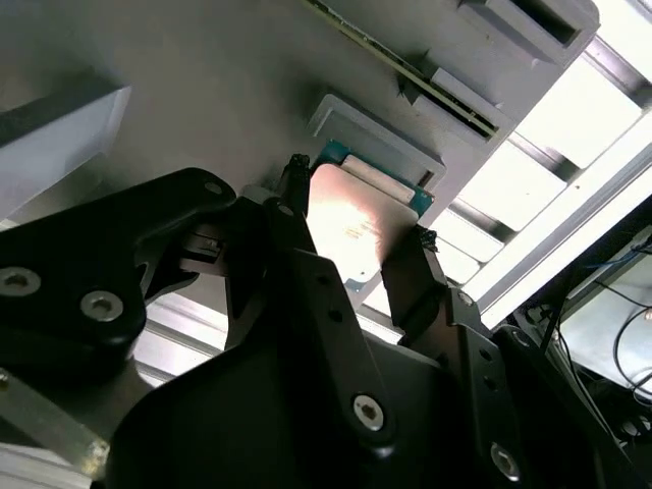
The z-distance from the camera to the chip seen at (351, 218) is 6 in.
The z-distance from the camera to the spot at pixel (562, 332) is 47 in.
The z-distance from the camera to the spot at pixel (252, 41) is 6 in.
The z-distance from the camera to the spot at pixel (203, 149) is 7 in.
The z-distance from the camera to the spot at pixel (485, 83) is 6 in.
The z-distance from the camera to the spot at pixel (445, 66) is 6 in.
